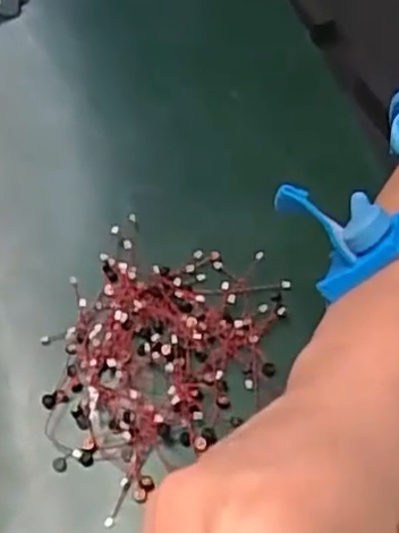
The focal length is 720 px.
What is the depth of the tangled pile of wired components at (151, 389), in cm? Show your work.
Edge pixels: (244, 274), (110, 527)
True size ≈ 11.2 cm
Size in the image = √((244 - 110)² + (527 - 274)²) = 286 px
Depth = focal length · true size / size in the image = 720 · 11.2 / 286 = 28.2 cm
